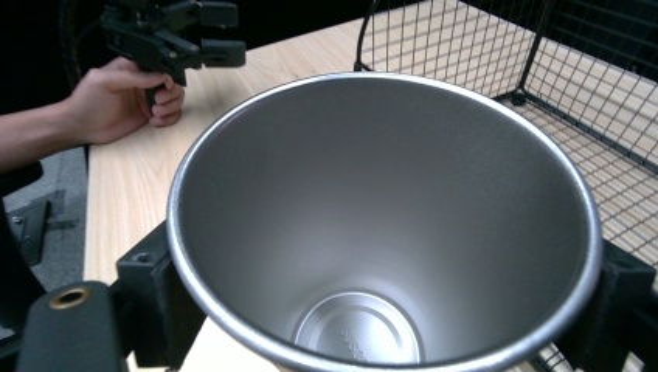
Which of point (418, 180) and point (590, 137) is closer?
point (418, 180)

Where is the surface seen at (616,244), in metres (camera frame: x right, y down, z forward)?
(0.213, 0.043, 0.247)

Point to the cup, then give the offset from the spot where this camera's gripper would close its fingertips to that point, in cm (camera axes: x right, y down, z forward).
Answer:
(379, 233), offset (1.0, 1.1, 1.0)

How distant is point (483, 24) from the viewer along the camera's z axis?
517mm

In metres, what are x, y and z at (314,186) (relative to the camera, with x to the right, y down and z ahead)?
(-0.005, 0.000, 0.112)

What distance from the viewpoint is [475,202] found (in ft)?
0.311

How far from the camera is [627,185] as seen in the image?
0.928ft

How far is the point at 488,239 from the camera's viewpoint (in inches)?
3.61

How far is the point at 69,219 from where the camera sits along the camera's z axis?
3.968 ft

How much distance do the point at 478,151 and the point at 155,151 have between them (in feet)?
1.190

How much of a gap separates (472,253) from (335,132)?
0.053 meters

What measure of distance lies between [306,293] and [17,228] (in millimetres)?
1463

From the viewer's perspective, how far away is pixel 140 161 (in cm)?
36.0

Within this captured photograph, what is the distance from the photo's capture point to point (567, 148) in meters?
0.319

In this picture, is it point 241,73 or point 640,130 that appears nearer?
point 640,130

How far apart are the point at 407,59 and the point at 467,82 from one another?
9.4 centimetres

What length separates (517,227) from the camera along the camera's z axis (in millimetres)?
84

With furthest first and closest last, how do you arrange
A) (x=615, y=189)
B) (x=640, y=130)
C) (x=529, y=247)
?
1. (x=640, y=130)
2. (x=615, y=189)
3. (x=529, y=247)
